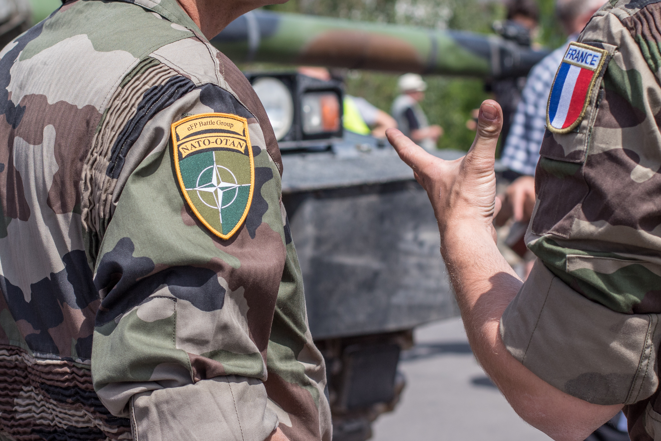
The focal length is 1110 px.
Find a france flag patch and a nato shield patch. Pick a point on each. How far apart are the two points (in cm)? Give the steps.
France flag patch: pixel (574, 86), depth ~ 87.7 cm
Nato shield patch: pixel (215, 168), depth ~ 86.1 cm
Offset in the image plane ~ 29.0 cm
Depth offset = 87.7 - 86.1 = 1.6 cm
Total distance = sqrt(offset in the image plane**2 + depth offset**2) = sqrt(29.0**2 + 1.6**2) = 29.0 cm
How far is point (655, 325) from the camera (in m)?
0.861
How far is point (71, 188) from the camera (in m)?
0.885
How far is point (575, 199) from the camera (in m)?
0.866
